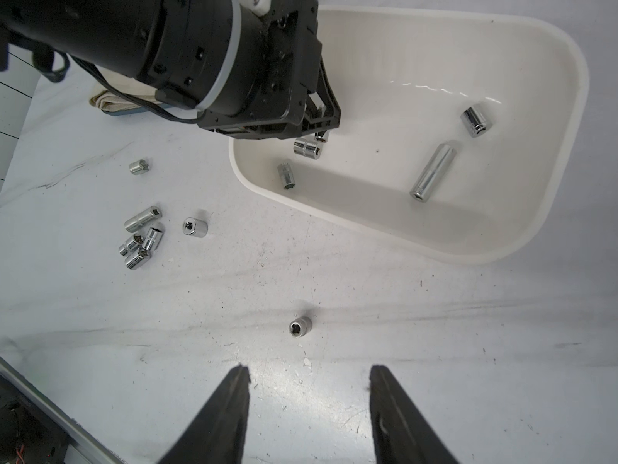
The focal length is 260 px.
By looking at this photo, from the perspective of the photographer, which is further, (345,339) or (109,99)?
(109,99)

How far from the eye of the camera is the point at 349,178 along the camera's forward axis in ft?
0.867

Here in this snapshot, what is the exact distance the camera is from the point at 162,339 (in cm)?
31.3

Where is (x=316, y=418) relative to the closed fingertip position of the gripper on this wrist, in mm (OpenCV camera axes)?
(6, 112, 148)

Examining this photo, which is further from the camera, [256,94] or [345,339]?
[345,339]

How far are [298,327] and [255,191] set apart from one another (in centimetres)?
12.3

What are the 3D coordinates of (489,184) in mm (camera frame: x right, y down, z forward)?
(155, -38, 223)

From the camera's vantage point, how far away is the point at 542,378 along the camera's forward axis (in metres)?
0.195

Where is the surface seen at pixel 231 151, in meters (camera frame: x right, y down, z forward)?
(-0.071, -0.069, 0.237)

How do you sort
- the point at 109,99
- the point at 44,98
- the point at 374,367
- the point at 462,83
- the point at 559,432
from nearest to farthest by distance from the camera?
1. the point at 374,367
2. the point at 559,432
3. the point at 462,83
4. the point at 109,99
5. the point at 44,98

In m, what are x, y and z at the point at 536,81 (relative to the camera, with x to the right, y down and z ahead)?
(0.170, -0.105, 0.192)

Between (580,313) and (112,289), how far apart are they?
1.620ft

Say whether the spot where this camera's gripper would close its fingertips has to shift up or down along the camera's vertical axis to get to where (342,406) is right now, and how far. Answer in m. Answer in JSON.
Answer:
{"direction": "down", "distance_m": 0.098}

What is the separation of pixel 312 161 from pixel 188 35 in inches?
6.71

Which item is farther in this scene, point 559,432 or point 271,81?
point 559,432

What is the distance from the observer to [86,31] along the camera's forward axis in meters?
0.108

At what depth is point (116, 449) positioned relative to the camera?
0.311 metres

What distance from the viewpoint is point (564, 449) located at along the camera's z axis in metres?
0.185

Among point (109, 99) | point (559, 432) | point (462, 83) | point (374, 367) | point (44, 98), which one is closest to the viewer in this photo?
point (374, 367)

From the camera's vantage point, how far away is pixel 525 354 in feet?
0.658

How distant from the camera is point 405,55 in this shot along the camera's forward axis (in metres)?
0.232

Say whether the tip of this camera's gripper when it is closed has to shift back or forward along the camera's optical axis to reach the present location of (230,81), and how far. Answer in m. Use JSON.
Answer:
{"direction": "forward", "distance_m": 0.047}

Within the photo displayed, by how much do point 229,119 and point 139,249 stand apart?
0.818 ft

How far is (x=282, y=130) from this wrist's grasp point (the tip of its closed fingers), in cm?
13.0

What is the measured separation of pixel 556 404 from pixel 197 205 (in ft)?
1.244

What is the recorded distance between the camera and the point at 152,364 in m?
0.312

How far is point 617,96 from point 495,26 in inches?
4.75
